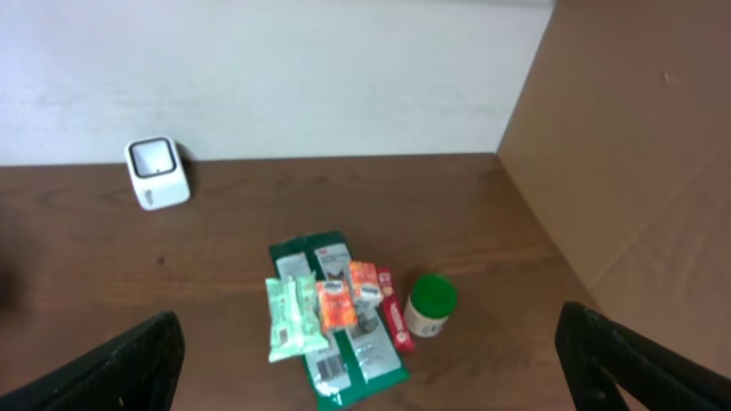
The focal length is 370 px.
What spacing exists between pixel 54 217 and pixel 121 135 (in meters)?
0.195

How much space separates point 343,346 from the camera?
0.549 meters

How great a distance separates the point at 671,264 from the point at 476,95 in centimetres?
48.3

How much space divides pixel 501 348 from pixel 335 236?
13.51 inches

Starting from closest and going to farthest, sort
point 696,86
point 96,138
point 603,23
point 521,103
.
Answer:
point 696,86 < point 603,23 < point 96,138 < point 521,103

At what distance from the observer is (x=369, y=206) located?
2.564 feet

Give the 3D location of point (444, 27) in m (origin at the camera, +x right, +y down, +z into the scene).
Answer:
(0.158, -0.337, 0.706)

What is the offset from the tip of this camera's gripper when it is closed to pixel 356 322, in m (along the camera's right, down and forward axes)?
(-0.008, 0.150, 0.483)

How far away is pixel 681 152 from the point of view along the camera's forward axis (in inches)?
20.04

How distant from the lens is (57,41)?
0.607 meters

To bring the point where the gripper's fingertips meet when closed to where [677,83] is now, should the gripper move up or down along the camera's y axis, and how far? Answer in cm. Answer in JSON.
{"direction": "up", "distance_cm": 20.1}

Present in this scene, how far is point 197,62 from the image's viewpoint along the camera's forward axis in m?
0.670

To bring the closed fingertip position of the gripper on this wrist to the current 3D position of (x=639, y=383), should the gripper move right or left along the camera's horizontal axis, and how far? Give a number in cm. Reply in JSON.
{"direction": "right", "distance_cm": 5.1}

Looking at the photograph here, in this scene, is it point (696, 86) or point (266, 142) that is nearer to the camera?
point (696, 86)

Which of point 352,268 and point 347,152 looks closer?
point 352,268

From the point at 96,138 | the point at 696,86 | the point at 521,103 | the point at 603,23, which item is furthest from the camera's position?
the point at 521,103

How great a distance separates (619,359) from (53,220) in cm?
85.7

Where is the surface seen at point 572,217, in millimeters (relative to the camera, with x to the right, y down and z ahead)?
(408, 26, 714)

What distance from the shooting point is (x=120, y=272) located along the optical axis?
612 millimetres

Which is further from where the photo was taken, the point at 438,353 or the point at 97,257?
the point at 97,257

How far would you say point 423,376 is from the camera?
21.49 inches

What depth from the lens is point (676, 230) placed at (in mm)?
523

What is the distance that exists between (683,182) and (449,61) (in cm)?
44.9

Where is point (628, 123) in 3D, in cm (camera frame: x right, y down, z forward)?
(42.4, -12.7, 58.3)

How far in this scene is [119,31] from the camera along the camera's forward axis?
0.612 metres

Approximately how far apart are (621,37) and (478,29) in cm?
24.3

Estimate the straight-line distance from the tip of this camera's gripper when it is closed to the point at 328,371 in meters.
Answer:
0.475
